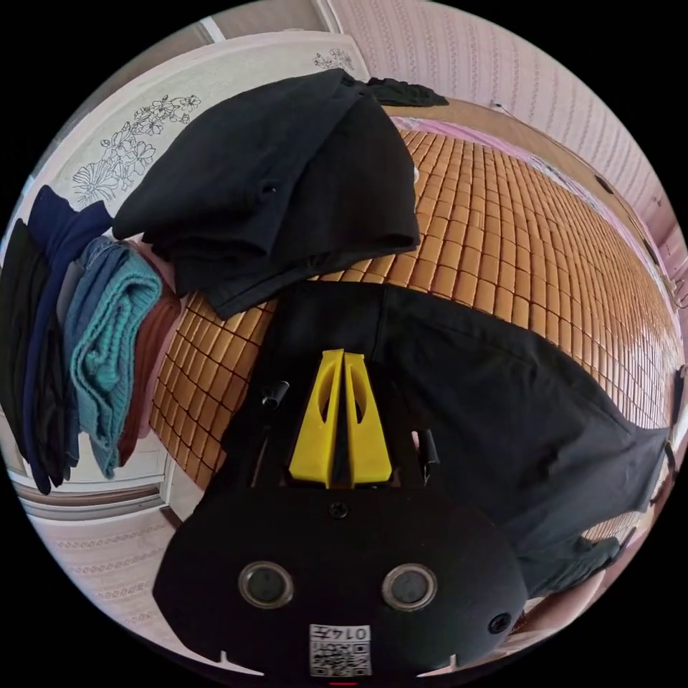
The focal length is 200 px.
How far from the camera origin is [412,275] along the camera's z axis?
0.169m

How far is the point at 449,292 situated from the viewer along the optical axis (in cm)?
16.6

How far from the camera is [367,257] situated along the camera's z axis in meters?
0.174

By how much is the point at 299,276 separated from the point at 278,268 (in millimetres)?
22

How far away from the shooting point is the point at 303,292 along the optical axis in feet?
0.573

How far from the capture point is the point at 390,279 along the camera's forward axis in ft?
0.558

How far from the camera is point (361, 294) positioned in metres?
0.169

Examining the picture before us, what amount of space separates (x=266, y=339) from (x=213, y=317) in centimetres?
9.8

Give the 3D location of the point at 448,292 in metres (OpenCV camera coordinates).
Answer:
(0.093, -0.053, 0.165)

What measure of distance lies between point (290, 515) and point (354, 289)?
162mm

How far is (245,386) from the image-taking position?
7.16 inches

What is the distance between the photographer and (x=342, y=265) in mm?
173

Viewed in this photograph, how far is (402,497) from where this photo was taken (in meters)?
0.047

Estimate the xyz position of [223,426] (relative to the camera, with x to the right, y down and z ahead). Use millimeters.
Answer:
(-124, 77, 176)

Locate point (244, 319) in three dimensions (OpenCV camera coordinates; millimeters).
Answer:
(-106, -32, 196)
